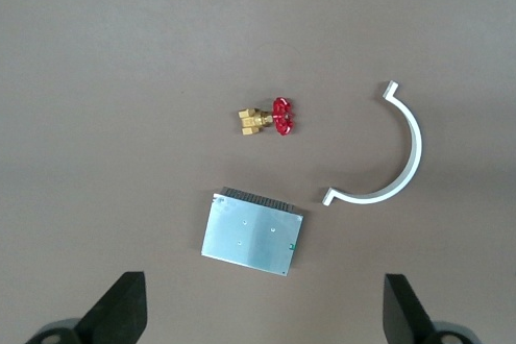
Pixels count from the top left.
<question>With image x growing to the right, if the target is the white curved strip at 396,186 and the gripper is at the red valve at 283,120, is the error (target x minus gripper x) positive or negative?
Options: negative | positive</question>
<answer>positive</answer>
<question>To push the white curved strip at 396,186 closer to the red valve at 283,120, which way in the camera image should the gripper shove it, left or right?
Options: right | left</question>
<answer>left</answer>
